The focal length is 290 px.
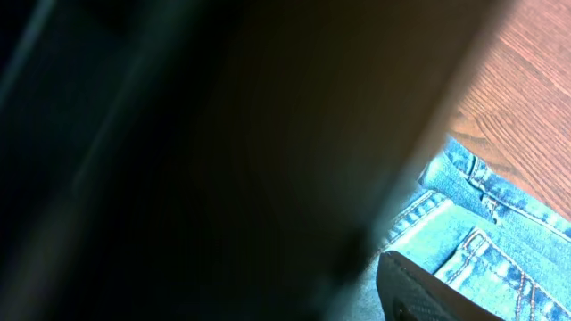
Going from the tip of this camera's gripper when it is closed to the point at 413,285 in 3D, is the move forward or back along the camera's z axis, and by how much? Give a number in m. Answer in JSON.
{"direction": "back", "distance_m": 0.025}

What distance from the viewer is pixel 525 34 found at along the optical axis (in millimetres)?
282

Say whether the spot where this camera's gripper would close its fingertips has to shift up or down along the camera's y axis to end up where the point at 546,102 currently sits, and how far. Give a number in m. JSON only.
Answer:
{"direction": "up", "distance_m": 0.084}

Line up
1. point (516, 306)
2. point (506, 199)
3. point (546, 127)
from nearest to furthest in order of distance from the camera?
1. point (516, 306)
2. point (506, 199)
3. point (546, 127)

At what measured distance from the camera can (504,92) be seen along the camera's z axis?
0.845ft

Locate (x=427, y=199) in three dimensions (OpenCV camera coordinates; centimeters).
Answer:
(8.3, 2.3, 16.4)

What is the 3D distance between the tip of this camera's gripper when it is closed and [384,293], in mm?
33

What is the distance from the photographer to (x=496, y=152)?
0.236m

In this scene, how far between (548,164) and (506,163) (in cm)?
3.1

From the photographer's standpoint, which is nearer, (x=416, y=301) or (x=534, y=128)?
(x=416, y=301)

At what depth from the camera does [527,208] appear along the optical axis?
0.627 feet

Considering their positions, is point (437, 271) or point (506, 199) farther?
point (506, 199)

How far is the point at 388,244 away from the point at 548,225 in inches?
4.83

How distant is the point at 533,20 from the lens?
0.946 ft

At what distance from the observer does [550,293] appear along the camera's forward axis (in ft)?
0.483

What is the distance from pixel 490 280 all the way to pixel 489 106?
16.8 cm

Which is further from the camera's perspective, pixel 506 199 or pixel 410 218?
pixel 506 199

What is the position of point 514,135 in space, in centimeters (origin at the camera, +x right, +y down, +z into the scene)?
(19.4, -2.0, 24.0)

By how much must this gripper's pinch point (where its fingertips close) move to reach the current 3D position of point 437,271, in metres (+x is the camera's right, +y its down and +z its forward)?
(0.081, 0.024, 0.055)

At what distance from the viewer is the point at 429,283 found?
68 mm

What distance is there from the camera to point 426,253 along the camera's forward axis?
0.153 metres

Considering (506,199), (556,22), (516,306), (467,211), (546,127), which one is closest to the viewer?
(516,306)

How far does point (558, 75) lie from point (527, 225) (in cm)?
17.0

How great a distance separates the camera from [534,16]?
291mm

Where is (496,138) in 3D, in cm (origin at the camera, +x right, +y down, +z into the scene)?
(17.9, -1.7, 24.0)

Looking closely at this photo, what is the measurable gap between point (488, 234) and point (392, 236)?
59mm

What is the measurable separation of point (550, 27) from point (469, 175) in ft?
0.701
